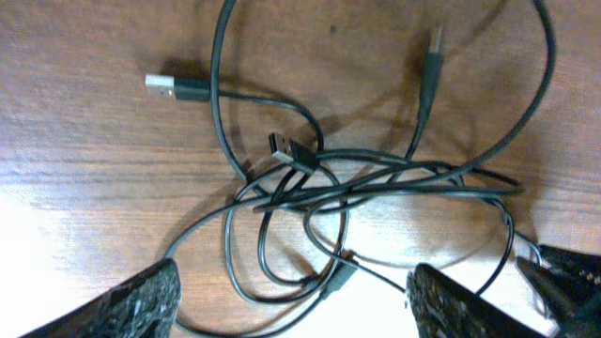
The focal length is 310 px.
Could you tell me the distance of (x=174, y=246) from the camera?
18.2 cm

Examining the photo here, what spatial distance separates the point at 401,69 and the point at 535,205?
0.583ft

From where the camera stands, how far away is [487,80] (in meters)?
0.192

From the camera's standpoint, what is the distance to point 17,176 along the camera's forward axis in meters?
0.149

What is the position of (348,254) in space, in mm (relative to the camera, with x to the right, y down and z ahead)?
(34, 62, 221)

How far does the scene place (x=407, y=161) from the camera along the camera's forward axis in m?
0.198

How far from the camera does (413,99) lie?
184 mm

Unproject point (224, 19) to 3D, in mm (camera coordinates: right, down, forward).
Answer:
(-36, -70, 142)

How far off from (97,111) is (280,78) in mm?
91

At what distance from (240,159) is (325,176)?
2.09 inches

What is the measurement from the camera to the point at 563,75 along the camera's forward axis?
205mm

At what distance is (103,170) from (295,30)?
12.2cm

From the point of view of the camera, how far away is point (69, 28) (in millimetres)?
131

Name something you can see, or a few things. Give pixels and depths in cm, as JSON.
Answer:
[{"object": "plugs", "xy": [168, 86], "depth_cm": 14.4}]

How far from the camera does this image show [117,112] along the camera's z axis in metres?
0.148

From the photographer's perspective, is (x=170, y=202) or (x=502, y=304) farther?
(x=502, y=304)

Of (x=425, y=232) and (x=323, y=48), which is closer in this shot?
(x=323, y=48)
